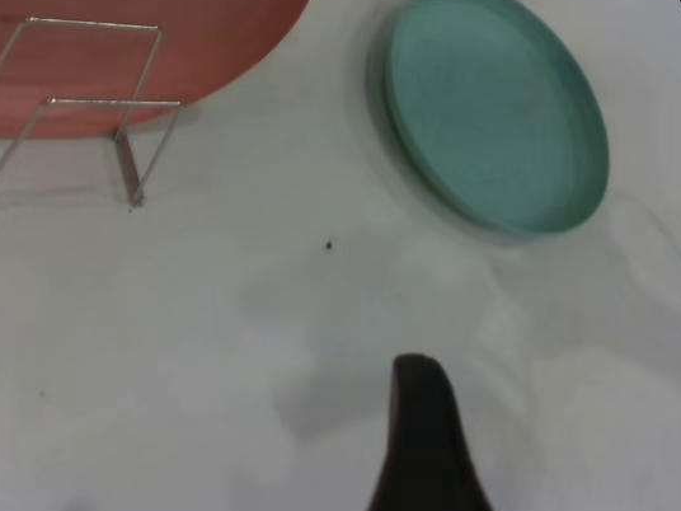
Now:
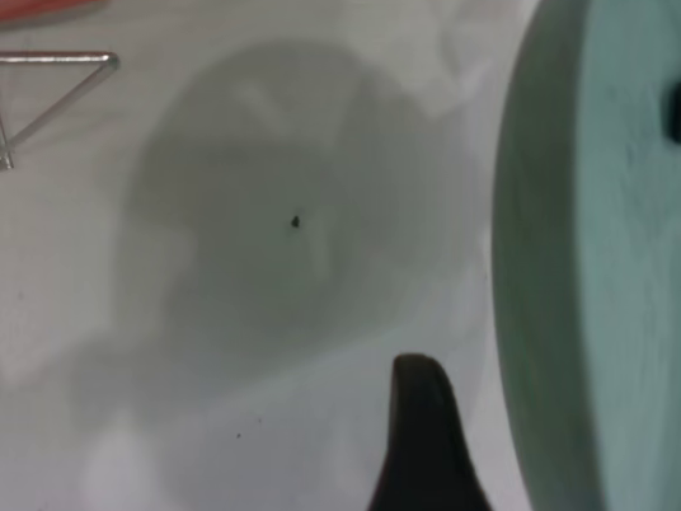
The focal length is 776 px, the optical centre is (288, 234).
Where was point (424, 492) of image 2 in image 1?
on the gripper
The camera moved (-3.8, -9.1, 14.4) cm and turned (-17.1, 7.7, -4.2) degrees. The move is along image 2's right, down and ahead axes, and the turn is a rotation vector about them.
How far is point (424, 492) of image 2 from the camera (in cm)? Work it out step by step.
Same point in image 1: it moves with the camera, so can't triangulate
Estimated depth ≈ 8.8 cm
